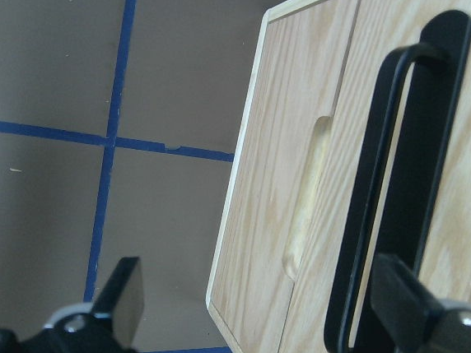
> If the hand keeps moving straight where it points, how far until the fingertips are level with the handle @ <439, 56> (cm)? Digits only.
4.5
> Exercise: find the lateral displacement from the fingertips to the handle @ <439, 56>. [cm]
right 8.8
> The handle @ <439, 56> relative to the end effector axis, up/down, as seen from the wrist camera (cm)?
up 8.8
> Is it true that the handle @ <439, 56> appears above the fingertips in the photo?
yes
